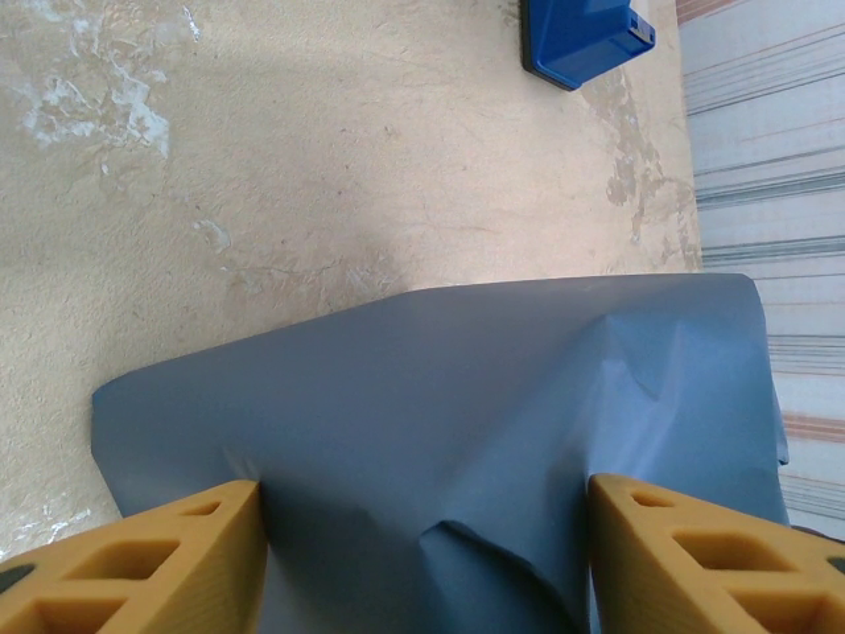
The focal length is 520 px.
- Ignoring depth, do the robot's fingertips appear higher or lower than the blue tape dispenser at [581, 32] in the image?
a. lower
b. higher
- a
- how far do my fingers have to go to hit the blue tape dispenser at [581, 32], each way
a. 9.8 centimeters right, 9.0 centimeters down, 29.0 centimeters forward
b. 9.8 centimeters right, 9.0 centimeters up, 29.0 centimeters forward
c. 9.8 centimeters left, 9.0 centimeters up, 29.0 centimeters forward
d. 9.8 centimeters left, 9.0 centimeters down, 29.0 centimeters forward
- b
